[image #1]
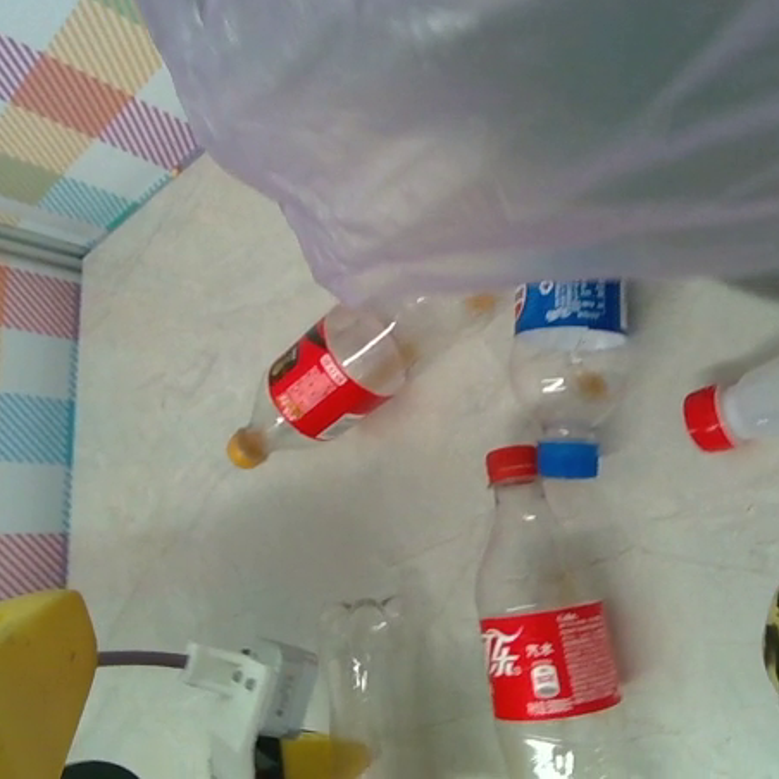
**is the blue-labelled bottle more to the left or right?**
right

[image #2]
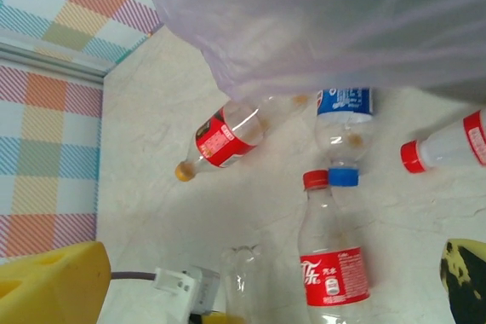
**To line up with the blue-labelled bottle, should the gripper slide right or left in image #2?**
right

